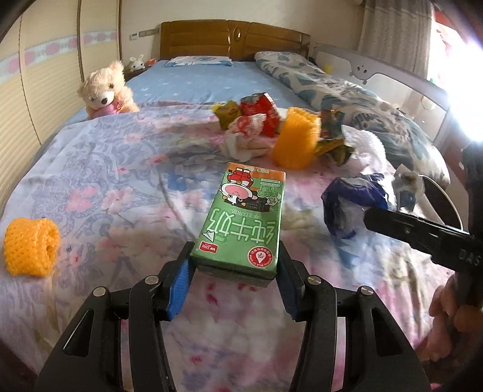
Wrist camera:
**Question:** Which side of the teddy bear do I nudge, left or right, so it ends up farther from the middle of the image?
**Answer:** right

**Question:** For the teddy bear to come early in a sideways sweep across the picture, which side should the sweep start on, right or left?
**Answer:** left

